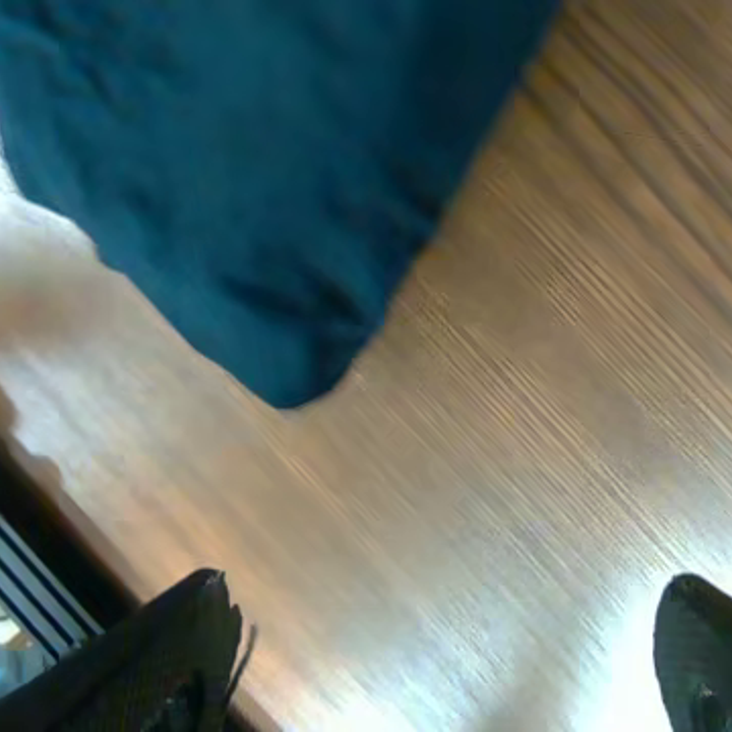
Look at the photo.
how far in front of the tool tip is the navy garment seen at (249, 133), along the approach
Roughly is fine. -> 7 in.
Work out how much the end effector should move sideways and vertically to point at the navy garment seen at (249, 133). Roughly is fine. -> 3 in to the left, 2 in up.
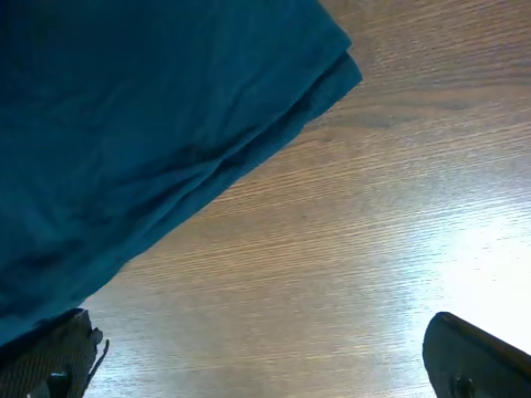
how far in front of the tool tip is the navy garment seen at (99, 106), along the approach
Roughly is fine. -> 9 in.
Work out how much the end effector should move sideways and vertically to point at the navy garment seen at (99, 106). Roughly is fine. -> 5 in to the left, 1 in up.
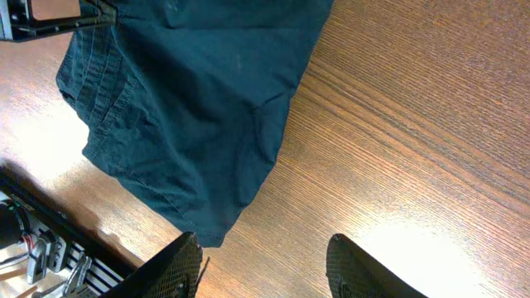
how far in front of the tool tip is the navy garment seen at (179, 78), along the approach
Roughly is fine. -> 8 in.
Work out how much the end effector should move sideways and vertically to point at the navy garment seen at (179, 78). Roughly is fine. -> 3 in to the left, 1 in up.
